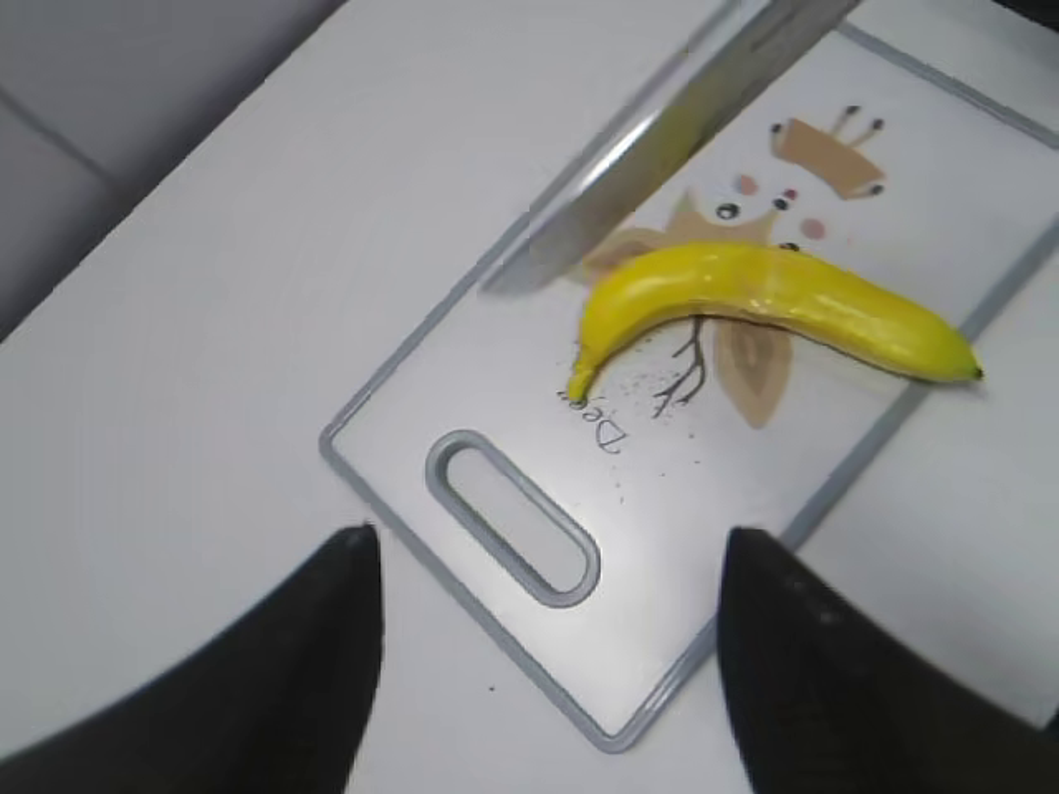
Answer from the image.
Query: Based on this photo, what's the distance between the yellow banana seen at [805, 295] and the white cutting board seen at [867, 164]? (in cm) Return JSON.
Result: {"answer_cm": 9.2}
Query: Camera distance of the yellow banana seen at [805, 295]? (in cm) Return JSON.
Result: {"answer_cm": 37.1}
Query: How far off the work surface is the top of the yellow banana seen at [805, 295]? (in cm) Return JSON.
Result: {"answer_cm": 3.6}
